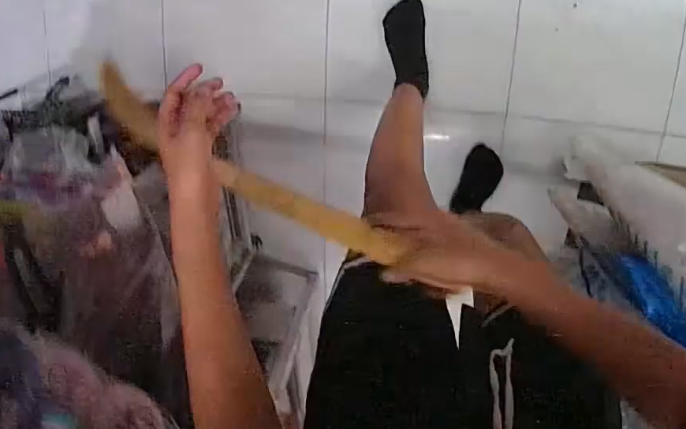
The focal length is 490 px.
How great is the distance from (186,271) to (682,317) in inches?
22.12

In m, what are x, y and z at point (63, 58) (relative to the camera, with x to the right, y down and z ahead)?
(-0.739, -0.386, 1.063)

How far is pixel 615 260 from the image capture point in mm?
608

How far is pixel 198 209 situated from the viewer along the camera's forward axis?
398 millimetres

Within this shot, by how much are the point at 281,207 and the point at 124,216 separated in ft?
0.626

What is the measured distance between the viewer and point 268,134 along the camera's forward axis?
115.7 cm

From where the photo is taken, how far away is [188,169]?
1.320ft

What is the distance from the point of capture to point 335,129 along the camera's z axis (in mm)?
1088

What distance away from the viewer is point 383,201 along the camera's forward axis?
2.232 feet

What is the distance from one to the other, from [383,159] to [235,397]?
1.452 feet

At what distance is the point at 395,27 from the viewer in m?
0.938

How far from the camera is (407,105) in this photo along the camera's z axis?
2.722ft

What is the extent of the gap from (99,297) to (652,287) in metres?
0.666

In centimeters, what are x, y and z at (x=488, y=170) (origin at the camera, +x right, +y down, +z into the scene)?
(33.0, -9.9, 106.8)

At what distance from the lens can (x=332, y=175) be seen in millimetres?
1150

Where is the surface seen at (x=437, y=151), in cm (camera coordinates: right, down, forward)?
(20.9, -14.1, 106.2)
